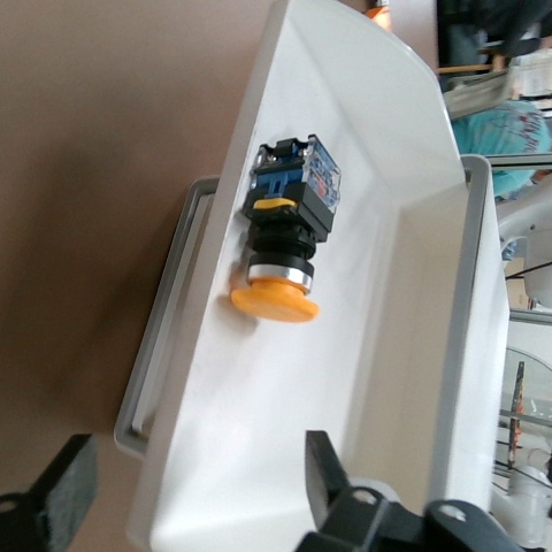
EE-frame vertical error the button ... up 3 inches
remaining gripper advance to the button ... 2 inches
